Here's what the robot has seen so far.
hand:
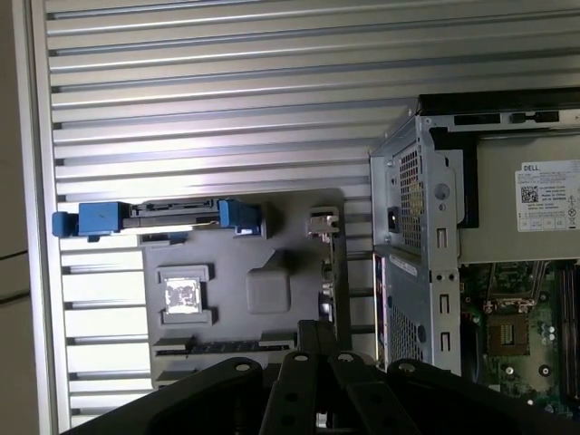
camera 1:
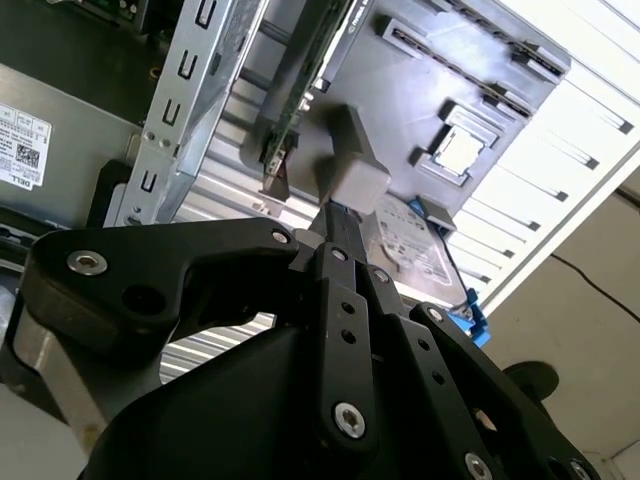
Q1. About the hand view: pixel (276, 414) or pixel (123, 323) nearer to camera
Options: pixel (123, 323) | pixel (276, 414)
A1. pixel (276, 414)

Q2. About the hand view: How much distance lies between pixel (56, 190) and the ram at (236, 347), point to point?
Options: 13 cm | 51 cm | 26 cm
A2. 26 cm

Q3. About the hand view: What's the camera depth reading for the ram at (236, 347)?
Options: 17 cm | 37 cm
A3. 37 cm

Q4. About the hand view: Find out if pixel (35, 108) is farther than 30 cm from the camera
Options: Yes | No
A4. Yes

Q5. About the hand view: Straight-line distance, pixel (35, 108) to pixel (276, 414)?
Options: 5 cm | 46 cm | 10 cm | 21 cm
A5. 46 cm

